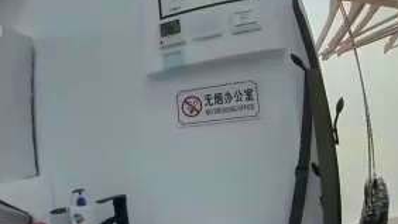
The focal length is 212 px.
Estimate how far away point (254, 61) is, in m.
0.60
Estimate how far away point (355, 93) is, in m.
0.54
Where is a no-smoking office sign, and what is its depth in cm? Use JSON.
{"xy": [219, 105], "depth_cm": 63.5}
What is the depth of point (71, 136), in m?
0.82
